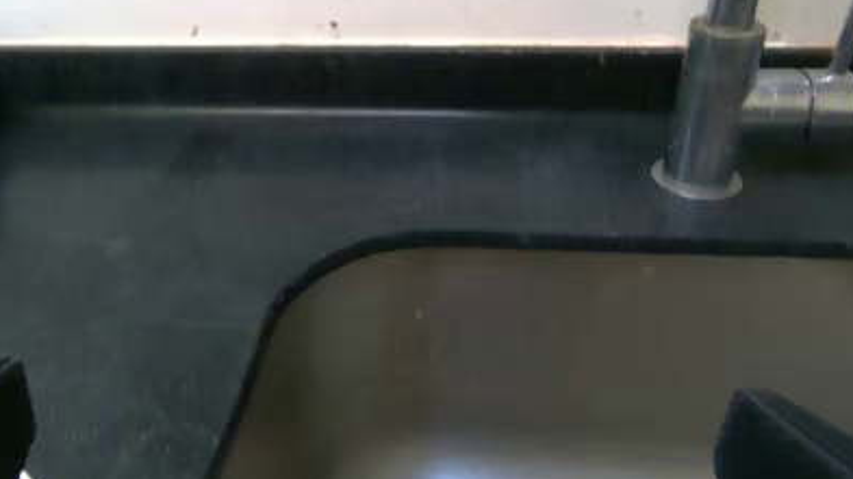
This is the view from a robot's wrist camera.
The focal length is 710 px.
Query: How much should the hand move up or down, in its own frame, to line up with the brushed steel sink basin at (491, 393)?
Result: 0.233 metres down
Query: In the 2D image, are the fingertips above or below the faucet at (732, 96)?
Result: Below
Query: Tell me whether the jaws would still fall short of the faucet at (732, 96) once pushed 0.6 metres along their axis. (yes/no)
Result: No
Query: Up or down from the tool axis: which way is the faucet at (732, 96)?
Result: Down
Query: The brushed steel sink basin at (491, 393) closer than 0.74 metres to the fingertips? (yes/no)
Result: Yes
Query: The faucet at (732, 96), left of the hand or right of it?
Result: Right
